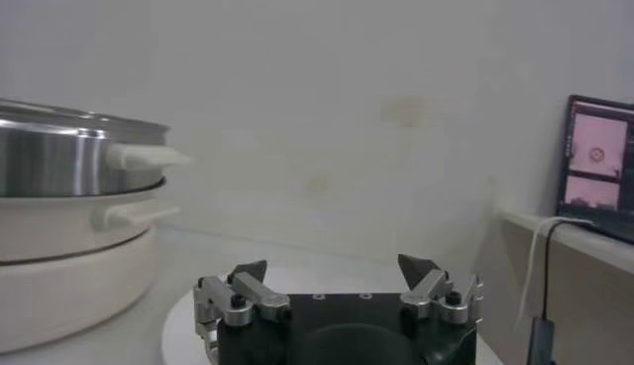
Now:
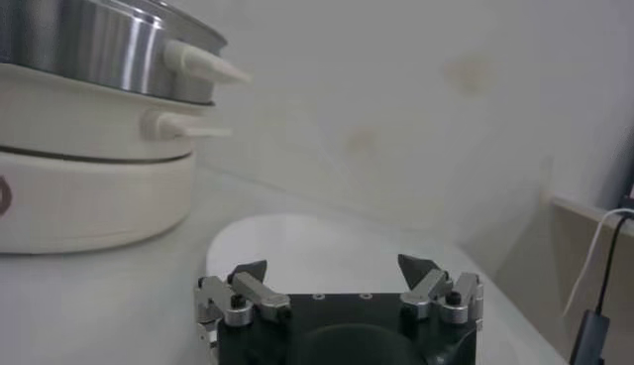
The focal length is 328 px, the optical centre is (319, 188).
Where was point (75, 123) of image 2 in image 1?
[31, 231]
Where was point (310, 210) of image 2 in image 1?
[276, 258]
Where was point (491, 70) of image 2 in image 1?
[423, 108]
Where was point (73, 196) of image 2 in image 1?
[35, 294]
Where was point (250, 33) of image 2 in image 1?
[202, 102]
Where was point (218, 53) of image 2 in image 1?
[161, 138]
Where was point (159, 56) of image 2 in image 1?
[103, 161]
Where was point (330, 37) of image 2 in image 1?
[275, 97]
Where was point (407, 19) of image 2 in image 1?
[341, 73]
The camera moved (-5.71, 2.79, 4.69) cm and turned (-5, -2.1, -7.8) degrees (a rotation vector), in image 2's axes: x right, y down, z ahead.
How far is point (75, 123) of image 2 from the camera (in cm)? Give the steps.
In image 1: (31, 231)
Lens distortion: small
Corrected for the turn = (31, 231) rotated by (5, 2.1, 7.8) degrees = (51, 164)
Shift in y = 164 − 123 = 41 px
Pixels from centre = 164 − 188 = -24 px
Depth = (focal length × move down − pixels from centre × move ahead) / shift = (328 × 2.79 − (-24) × 4.69) / 41 = (915.12 − (-112.56)) / 41 = 1027.68 / 41 = 25.1 cm
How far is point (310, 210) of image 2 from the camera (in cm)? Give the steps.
In image 1: (276, 258)
Lens distortion: small
Corrected for the turn = (276, 258) rotated by (5, 2.1, 7.8) degrees = (282, 223)
Shift in x = 282 − 310 = -28 px
Pixels from centre = 282 − 319 = -37 px
Depth = (focal length × move right − pixels from centre × move ahead) / shift = (328 × (-5.71) − (-37) × 4.69) / (-28) = (-1872.88 − (-173.53)) / (-28) = -1699.35 / (-28) = 60.7 cm
